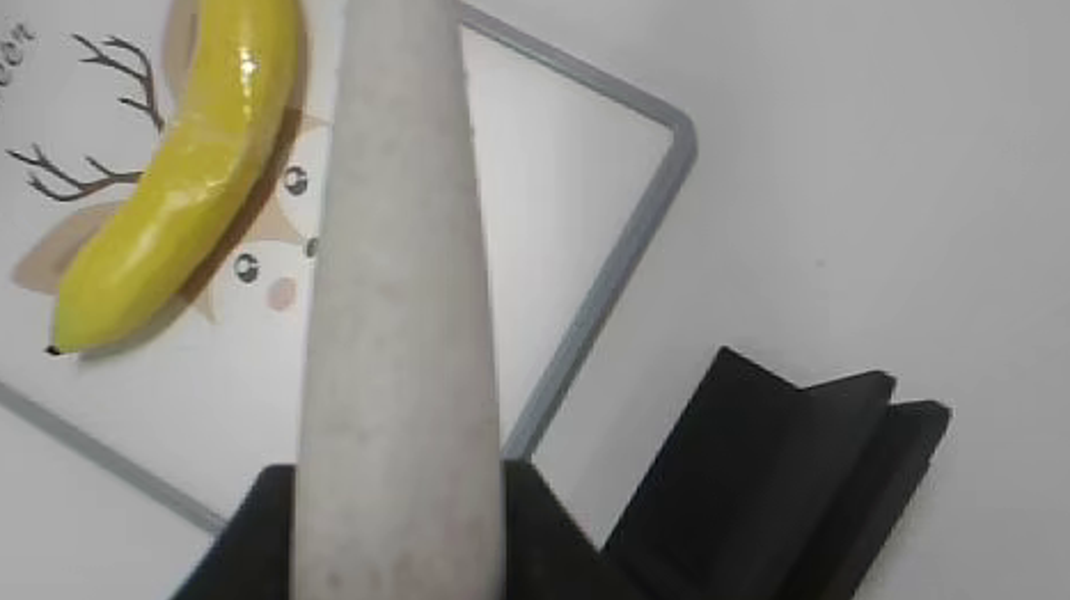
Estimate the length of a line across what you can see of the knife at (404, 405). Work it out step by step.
Real size ~ 1.8 cm
Opposite edges: (303, 405), (496, 405)
Size in the image = 496 - 303 = 193 px
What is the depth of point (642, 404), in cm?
40.2
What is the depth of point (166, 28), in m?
0.44
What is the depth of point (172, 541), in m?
0.43
